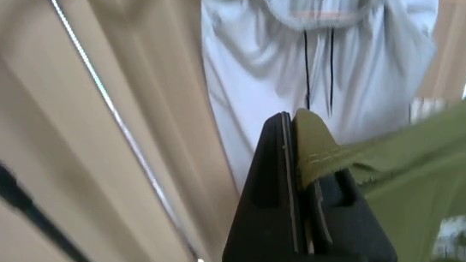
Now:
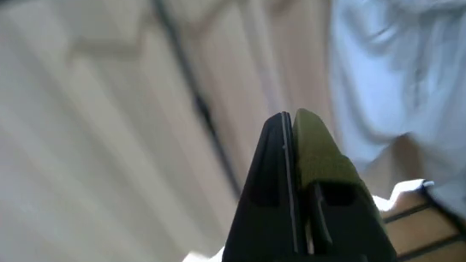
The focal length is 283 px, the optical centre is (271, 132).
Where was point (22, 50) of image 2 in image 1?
out of view
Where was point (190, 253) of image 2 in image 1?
out of view
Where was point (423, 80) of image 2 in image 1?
[314, 103]
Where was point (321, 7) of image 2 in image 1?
[188, 19]
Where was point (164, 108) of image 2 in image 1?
out of view
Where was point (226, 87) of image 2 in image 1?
[69, 126]
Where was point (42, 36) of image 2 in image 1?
out of view
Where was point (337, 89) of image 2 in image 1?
[222, 116]
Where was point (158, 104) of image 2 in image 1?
out of view
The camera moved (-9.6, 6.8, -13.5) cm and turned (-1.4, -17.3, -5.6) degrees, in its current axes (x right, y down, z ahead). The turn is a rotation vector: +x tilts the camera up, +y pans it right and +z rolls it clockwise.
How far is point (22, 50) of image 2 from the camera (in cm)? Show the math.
In image 1: out of view, so can't triangulate
Depth ≈ 64.9 cm
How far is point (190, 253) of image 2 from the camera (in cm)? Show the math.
In image 1: out of view, so can't triangulate
Depth ≈ 120.6 cm
